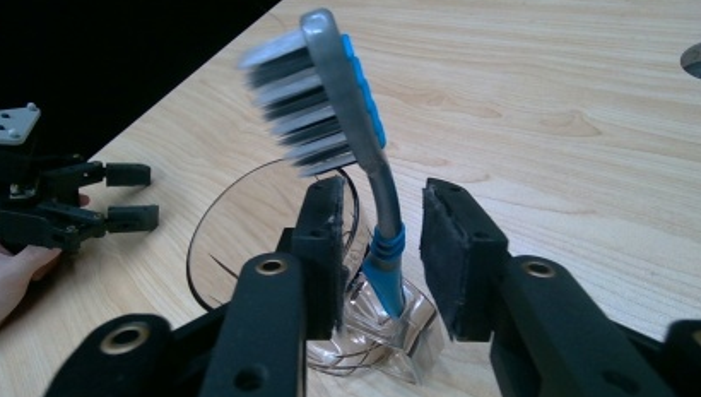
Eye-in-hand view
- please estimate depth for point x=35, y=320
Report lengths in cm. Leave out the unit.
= 32.1
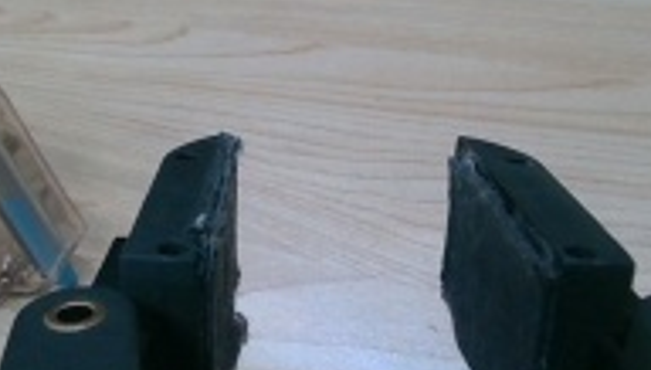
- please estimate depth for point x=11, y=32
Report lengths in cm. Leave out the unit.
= 35.1
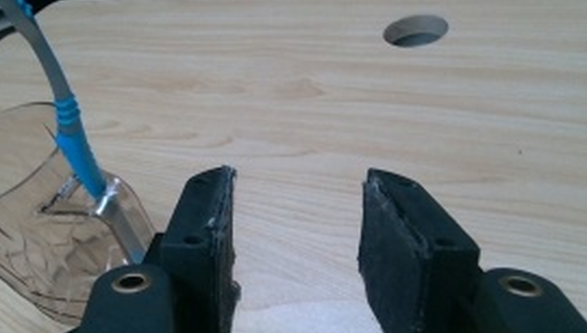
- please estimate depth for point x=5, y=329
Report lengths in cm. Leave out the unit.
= 26.0
